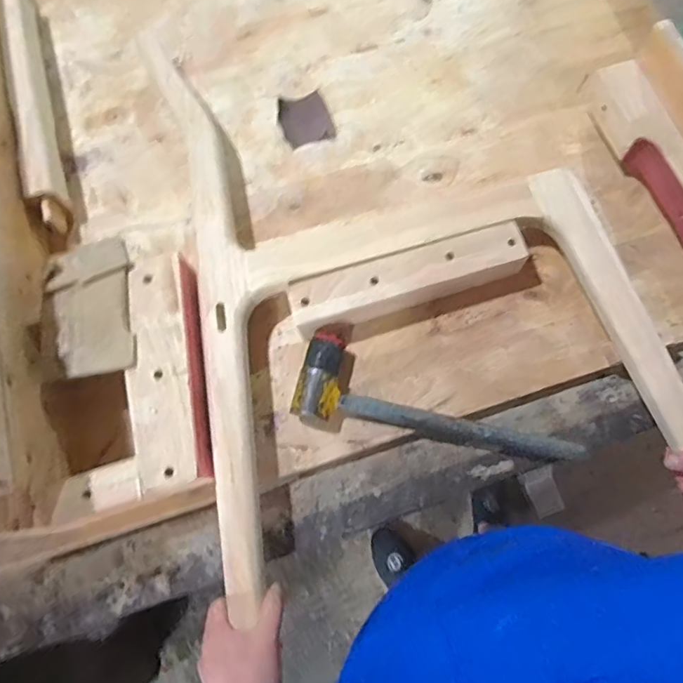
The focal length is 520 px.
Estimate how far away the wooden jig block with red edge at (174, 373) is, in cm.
56.2
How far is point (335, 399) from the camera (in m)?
0.579
